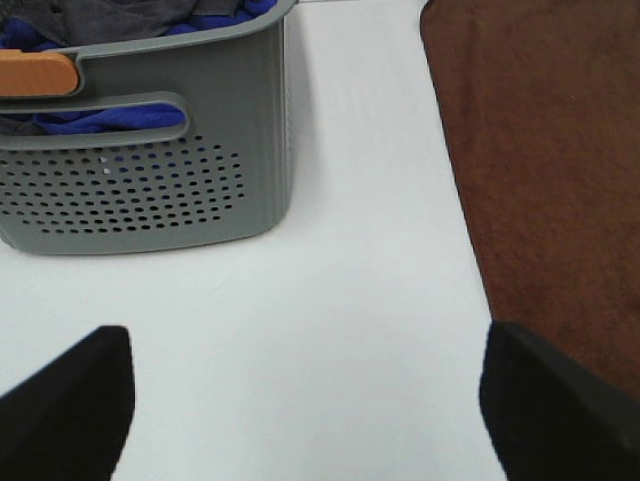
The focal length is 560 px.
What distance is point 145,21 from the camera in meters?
0.519

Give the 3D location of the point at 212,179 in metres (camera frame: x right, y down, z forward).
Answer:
(-0.074, -0.042, 0.386)

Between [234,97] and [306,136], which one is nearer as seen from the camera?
[234,97]

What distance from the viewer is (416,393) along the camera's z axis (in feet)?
1.244

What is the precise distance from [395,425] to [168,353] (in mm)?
161

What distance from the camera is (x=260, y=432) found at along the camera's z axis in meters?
0.364

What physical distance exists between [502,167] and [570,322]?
155 millimetres

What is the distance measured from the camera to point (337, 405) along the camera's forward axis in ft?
1.227

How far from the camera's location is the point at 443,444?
1.176ft

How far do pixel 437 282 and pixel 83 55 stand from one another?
28.6 centimetres

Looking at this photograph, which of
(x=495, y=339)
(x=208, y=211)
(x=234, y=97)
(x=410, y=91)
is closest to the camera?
(x=495, y=339)

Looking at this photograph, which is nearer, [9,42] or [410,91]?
[9,42]

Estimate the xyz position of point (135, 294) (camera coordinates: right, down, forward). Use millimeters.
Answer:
(-139, 41, 427)

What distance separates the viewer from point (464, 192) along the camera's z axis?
488 millimetres

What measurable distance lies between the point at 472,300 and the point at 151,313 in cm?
23.6

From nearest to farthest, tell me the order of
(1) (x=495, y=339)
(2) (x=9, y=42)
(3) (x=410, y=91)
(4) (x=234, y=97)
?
1. (1) (x=495, y=339)
2. (4) (x=234, y=97)
3. (2) (x=9, y=42)
4. (3) (x=410, y=91)

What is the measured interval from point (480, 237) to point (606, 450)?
15.36 inches

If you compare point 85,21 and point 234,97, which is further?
point 85,21

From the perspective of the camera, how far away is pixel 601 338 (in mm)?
402

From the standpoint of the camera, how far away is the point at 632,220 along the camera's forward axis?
0.467 metres

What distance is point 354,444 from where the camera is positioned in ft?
1.176

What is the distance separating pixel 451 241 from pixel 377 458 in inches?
7.16

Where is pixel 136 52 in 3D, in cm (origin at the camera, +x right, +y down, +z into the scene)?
(-9.5, -9.7, 28.8)
